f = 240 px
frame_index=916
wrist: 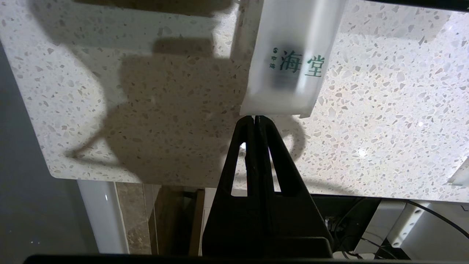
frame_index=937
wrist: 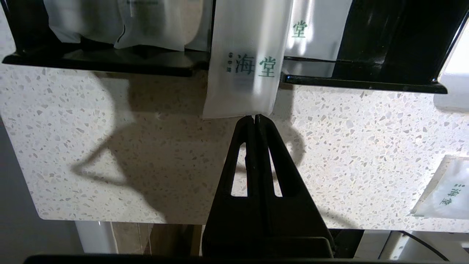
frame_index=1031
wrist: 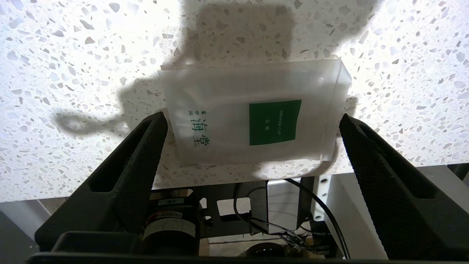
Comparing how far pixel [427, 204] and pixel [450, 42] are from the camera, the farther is pixel [450, 42].
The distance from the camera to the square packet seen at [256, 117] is 132 mm.
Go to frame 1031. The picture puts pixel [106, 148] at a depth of 150 mm.
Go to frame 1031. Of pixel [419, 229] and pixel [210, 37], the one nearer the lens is pixel [419, 229].
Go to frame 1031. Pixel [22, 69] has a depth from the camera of 119 mm.
